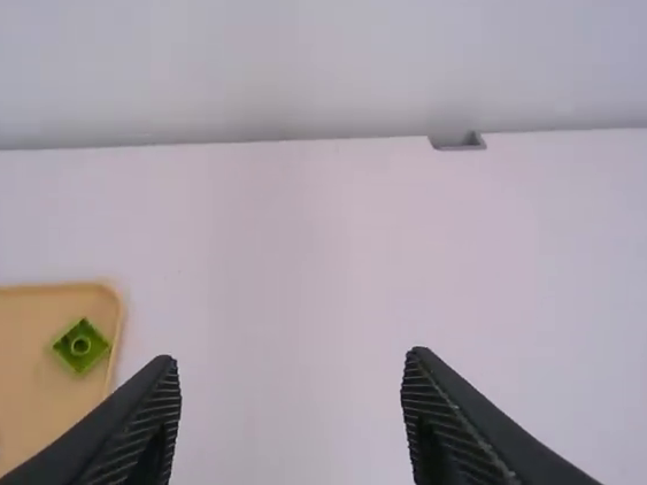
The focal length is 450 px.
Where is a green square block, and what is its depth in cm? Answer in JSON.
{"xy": [84, 346], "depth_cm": 33.7}
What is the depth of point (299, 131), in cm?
56.0
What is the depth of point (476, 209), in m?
0.46
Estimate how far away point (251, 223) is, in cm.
44.3
